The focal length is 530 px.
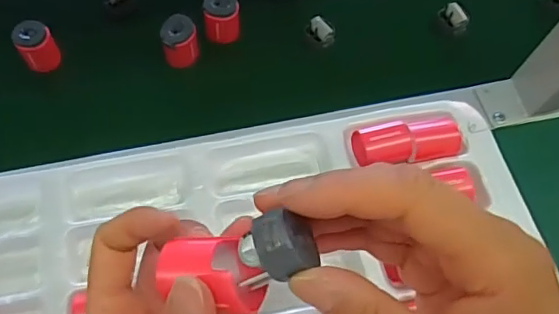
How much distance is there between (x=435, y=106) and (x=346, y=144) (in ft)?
0.266

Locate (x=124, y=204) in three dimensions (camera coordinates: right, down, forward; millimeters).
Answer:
(-118, 36, 397)

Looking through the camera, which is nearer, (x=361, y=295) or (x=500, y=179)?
(x=361, y=295)

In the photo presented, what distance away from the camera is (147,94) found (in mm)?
577

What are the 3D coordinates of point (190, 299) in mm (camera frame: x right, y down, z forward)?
(-33, 52, 194)

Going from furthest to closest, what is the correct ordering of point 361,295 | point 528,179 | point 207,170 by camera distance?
point 528,179
point 207,170
point 361,295

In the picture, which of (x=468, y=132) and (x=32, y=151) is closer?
(x=468, y=132)

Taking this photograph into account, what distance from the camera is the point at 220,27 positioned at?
1.511 ft

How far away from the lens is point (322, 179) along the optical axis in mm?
187

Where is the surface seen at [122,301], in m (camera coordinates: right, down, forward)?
(-0.072, 0.066, 0.238)

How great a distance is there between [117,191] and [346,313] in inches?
10.09

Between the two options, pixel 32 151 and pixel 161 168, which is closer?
pixel 161 168

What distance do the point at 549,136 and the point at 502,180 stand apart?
1.226 feet

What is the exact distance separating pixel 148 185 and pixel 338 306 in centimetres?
24.9

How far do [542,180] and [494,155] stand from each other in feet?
1.248

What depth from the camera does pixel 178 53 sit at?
44.5cm

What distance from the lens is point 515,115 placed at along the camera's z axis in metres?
0.453

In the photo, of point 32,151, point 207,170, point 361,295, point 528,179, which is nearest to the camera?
point 361,295

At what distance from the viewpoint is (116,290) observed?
24.0 cm

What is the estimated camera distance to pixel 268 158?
0.413 metres

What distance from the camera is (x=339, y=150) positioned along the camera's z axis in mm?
417

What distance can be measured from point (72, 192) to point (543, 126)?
61.5 centimetres

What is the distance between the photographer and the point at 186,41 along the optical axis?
44.3 centimetres
